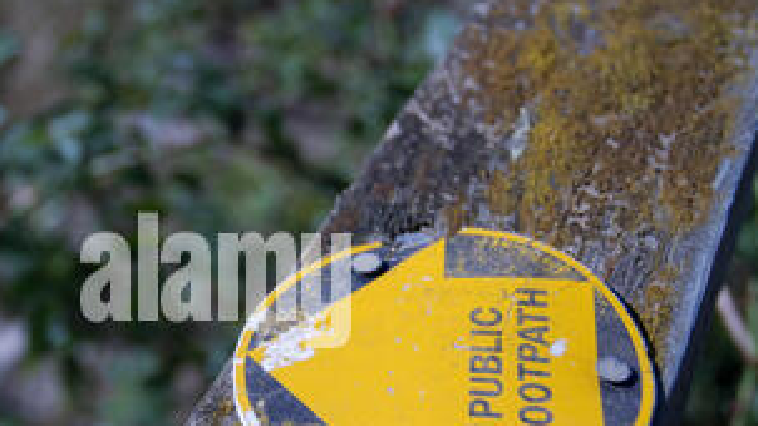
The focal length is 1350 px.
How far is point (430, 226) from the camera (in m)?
0.263
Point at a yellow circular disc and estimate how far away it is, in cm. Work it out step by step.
Location: (445, 379)
Opposite edges: (234, 379), (651, 384)
Size in pixels = sqrt((651 - 234)^2 + (384 - 379)^2) = 417 px
True size ≈ 7.4 cm
Distance = focal length * true size / size in pixels = 1350 * 7.4 / 417 = 24.0 cm
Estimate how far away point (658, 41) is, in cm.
28.7
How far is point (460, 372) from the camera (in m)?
0.240
